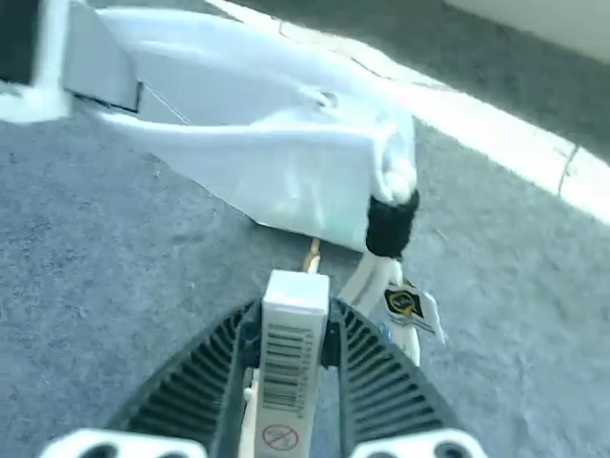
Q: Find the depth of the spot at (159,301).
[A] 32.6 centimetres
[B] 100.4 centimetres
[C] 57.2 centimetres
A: [A]
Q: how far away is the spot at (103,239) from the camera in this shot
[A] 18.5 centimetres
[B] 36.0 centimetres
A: [B]
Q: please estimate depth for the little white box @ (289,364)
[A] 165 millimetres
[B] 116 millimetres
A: [B]
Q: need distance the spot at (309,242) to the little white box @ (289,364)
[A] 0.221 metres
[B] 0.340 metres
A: [A]
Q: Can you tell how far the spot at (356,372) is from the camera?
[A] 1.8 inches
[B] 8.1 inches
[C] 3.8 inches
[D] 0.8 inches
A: [C]
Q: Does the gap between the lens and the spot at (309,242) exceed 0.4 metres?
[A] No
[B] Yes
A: [A]
